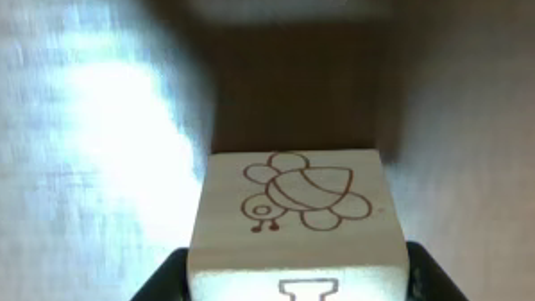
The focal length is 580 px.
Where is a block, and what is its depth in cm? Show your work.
Pixel: (299, 257)
Edges: (188, 278), (407, 278)
Apparent size = 407 - 188 = 219 px
Actual size ~ 2.9 cm
Distance from the camera = focal length * actual size / apparent size = 580 * 2.9 / 219 = 7.7 cm
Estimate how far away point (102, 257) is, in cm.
11.5
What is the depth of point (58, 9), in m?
0.091
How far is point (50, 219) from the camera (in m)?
0.110
